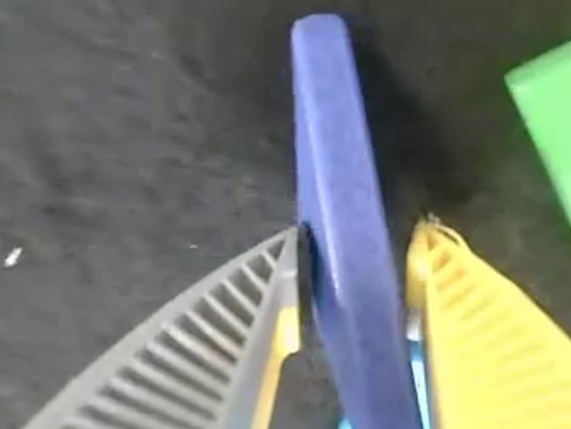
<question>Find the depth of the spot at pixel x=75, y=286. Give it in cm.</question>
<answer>14.8 centimeters</answer>
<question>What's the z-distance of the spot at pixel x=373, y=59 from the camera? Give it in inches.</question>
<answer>4.8 inches</answer>
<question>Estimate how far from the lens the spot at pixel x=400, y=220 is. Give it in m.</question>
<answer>0.134 meters</answer>
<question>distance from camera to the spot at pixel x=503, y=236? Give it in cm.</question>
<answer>13.4 centimeters</answer>
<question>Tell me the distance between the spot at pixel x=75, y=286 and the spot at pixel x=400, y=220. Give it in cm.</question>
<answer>6.2 centimeters</answer>
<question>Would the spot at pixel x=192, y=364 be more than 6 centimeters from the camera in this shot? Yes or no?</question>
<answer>yes</answer>
